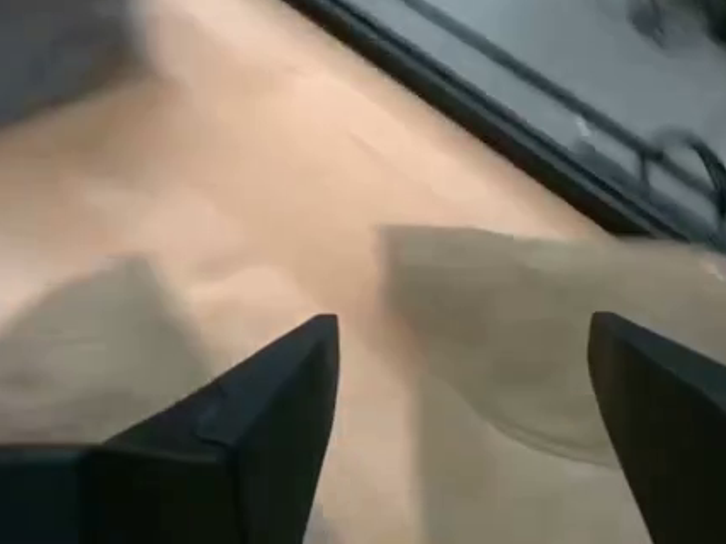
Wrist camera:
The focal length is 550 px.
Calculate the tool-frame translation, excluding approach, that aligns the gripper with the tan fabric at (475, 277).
right: 2.0 cm, down: 4.6 cm
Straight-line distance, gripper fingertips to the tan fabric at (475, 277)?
13.8 cm
